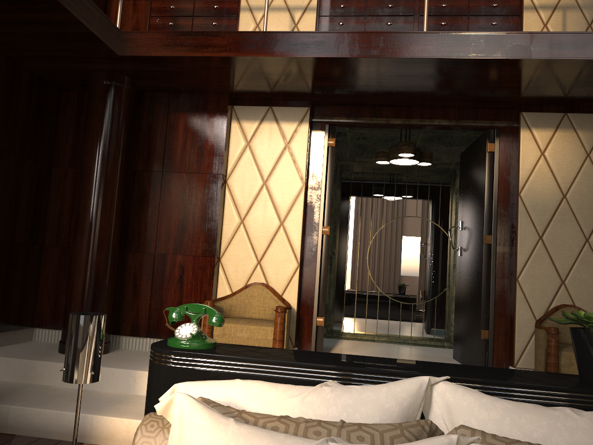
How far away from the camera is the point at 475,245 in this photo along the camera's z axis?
3.91 metres

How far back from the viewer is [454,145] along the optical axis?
5.20 metres

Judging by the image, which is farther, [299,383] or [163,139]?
[163,139]

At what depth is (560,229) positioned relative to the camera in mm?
3494

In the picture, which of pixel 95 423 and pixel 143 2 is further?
pixel 143 2

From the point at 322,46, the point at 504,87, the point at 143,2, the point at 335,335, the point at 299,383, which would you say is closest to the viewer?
the point at 299,383

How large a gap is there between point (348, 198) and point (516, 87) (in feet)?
8.33

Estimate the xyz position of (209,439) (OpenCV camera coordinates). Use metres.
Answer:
(-0.14, 0.35, 0.82)

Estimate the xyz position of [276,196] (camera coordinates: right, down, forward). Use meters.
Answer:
(-0.15, -0.19, 3.78)

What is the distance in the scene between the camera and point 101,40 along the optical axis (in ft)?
10.0

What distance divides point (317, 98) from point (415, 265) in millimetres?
2439

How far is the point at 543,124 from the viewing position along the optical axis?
358 centimetres

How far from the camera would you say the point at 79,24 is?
2.86 meters

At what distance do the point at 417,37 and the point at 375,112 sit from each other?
917 millimetres

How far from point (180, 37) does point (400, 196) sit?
10.2 ft

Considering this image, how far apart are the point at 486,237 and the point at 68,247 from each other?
310 centimetres

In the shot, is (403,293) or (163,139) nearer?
(163,139)

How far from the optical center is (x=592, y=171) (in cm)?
351

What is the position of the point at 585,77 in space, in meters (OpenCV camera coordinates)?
(1.75, -0.88, 3.11)

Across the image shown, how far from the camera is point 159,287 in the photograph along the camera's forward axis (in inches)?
147

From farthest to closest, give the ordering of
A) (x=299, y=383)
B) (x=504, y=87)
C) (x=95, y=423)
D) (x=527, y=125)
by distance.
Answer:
(x=527, y=125) → (x=504, y=87) → (x=95, y=423) → (x=299, y=383)

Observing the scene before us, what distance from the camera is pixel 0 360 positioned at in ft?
10.3

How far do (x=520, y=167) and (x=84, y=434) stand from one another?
315cm
